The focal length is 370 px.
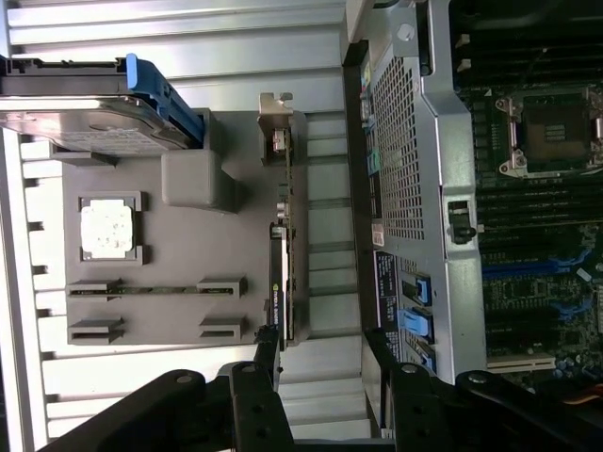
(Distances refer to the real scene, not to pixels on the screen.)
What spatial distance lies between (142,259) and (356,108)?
22.5cm

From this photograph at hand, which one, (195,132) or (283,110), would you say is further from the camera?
(195,132)

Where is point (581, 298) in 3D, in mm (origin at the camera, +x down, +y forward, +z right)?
(60, 323, 248)

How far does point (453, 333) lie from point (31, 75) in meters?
0.239

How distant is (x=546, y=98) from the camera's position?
0.317 m

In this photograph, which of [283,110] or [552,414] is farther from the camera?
[283,110]

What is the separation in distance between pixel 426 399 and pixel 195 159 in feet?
0.503

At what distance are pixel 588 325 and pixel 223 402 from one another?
35.8cm

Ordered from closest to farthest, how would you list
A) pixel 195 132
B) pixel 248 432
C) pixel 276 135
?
pixel 248 432 < pixel 276 135 < pixel 195 132

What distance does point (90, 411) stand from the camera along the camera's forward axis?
1.130 feet

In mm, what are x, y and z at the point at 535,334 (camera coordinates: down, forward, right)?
(92, 323, 207)

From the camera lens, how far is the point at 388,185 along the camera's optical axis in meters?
0.262

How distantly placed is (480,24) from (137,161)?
1.040 ft

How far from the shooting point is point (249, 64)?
33.4 cm

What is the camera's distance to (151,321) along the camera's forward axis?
1.088 feet

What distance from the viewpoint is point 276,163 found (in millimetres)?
329

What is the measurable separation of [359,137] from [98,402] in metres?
0.341

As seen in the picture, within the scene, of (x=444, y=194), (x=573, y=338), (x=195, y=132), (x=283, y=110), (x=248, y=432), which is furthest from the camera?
(x=573, y=338)

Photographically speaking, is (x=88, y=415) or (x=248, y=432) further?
(x=88, y=415)

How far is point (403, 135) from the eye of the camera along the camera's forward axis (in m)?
0.218

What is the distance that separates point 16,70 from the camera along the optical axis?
0.180 meters

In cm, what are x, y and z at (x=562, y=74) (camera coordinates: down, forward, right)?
(-13.4, 31.6, 22.6)

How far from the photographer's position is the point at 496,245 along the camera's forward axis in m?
0.320
